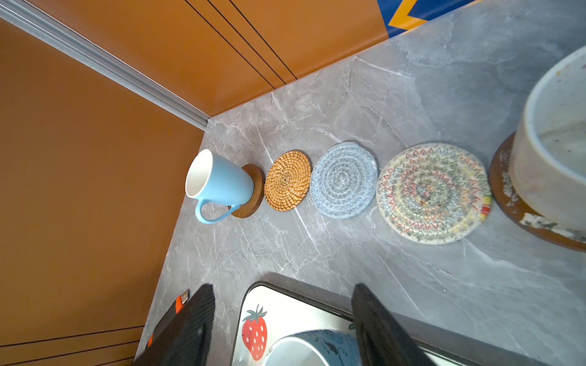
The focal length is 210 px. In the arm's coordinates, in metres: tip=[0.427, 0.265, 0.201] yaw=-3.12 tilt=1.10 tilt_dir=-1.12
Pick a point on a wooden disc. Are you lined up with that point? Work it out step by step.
Wooden disc: at (259, 188)
Going straight down, the gripper lands at: (393, 290)
Gap right in the image ≈ -0.203 m
Gap up in the image ≈ 0.168 m
Image right, in the arm's axes = (cos(yaw), sin(yaw)) = (cos(-3.12), sin(-3.12)) = (-1.000, -0.022)
Image up, in the arm's axes = (-sin(yaw), cos(yaw)) = (0.022, -1.000)
Move = gap right × image right + gap up × image up = -0.203 × (-1.000, -0.022) + 0.168 × (0.022, -1.000) = (0.207, -0.164) m
New position = tip + move = (0.427, 0.265) + (0.207, -0.164) = (0.634, 0.101) m
Distance to move = √(0.207² + (-0.164)²) = 0.264 m
Lined up (within 0.02 m)? 0.264 ≥ 0.02, so no
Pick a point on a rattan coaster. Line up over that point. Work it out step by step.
Rattan coaster: at (287, 181)
Going straight down, the gripper lands at: (393, 290)
Gap right in the image ≈ -0.136 m
Gap up in the image ≈ 0.163 m
Image right, in the arm's axes = (cos(yaw), sin(yaw)) = (cos(-3.12), sin(-3.12)) = (-1.000, -0.022)
Image up, in the arm's axes = (-sin(yaw), cos(yaw)) = (0.022, -1.000)
Move = gap right × image right + gap up × image up = -0.136 × (-1.000, -0.022) + 0.163 × (0.022, -1.000) = (0.140, -0.160) m
New position = tip + move = (0.427, 0.265) + (0.140, -0.160) = (0.567, 0.105) m
Distance to move = √(0.140² + (-0.160)²) = 0.213 m
Lined up already (within 0.02 m)? 0.213 ≥ 0.02, so no
